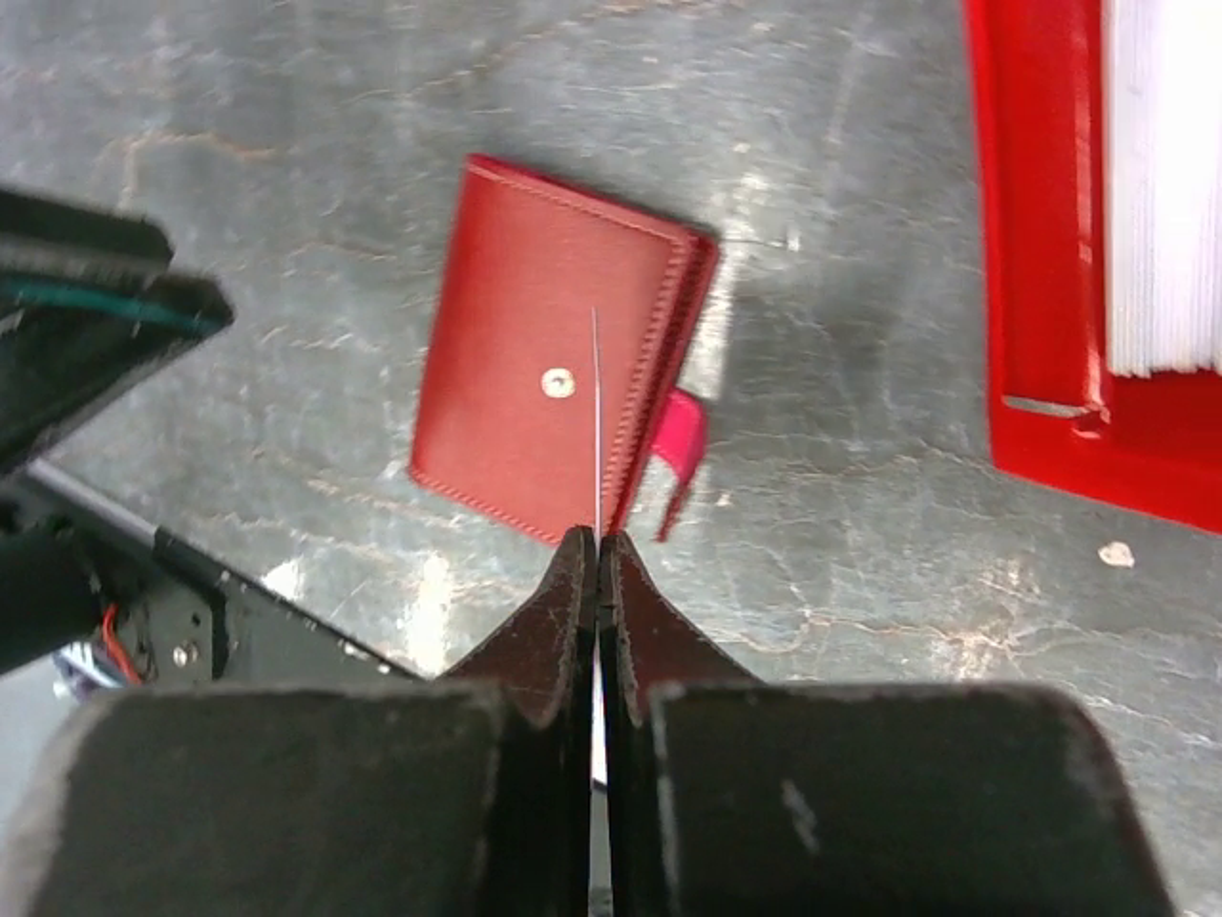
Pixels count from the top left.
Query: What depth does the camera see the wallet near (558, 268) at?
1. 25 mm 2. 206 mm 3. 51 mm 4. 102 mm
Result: 2
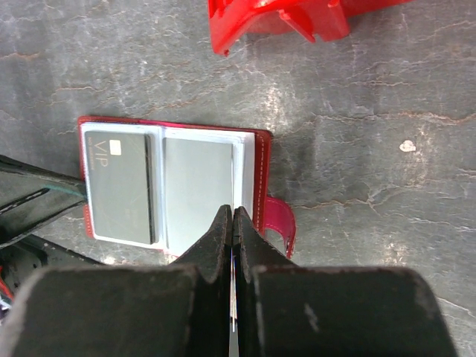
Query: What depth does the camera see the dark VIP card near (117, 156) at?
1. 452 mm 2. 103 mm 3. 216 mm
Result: 3
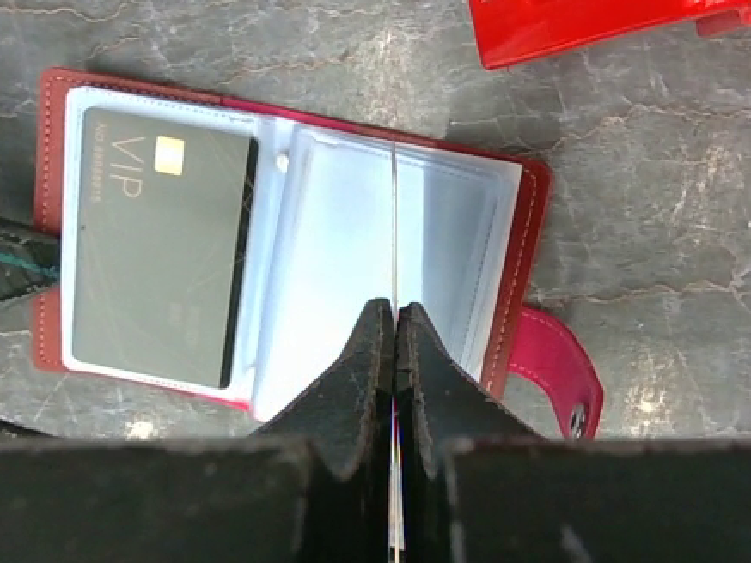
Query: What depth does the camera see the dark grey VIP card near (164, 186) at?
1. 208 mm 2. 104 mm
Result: 1
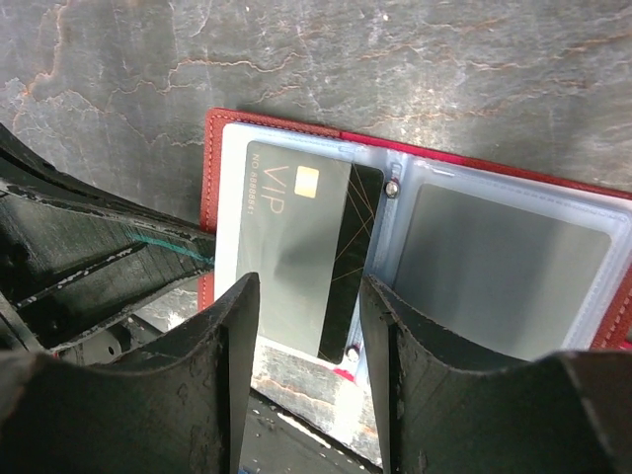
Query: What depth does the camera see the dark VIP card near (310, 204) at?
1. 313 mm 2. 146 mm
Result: 2
